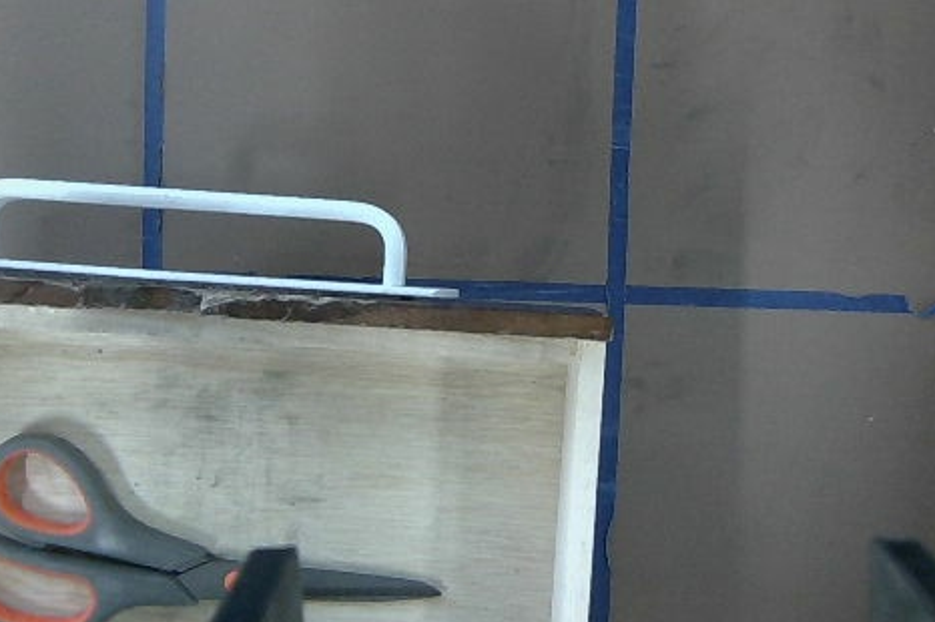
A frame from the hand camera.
Input: In this wrist-cam shot, is the scissors seen at (x=73, y=562) on the left or the right side of the fingers?
Output: Looks like left.
Input: Along the approach axis only, how far from the fingertips to the scissors seen at (x=73, y=562)?
Output: Estimated 20.0 cm.
